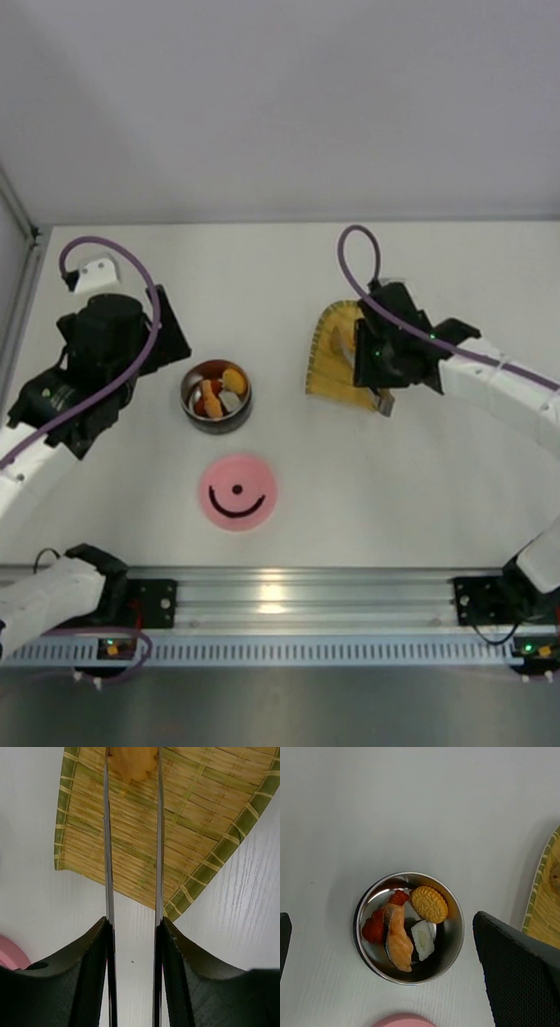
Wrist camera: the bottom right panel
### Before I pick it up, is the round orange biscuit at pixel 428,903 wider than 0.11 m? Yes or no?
No.

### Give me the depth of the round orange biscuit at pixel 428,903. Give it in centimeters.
Around 36.1 cm.

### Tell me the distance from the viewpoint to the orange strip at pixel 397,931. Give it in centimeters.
Around 33.8 cm.

